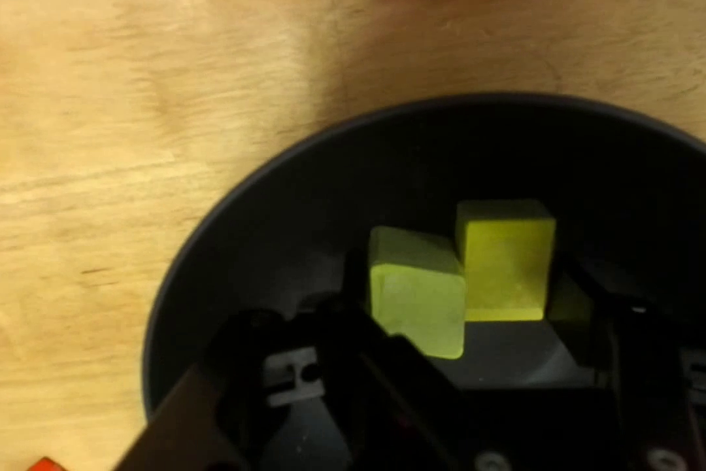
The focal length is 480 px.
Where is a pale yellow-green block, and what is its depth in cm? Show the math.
Position in the image: (503, 226)
Edge pixels: (505, 200), (505, 320)
Apparent span = 320 − 200 = 120 px
Real span ≈ 3.9 cm
Distance = focal length × real span ÷ apparent span = 480 × 3.9 ÷ 120 = 15.6 cm
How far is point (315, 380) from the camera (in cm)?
11.8
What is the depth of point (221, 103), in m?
0.159
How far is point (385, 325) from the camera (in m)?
0.147
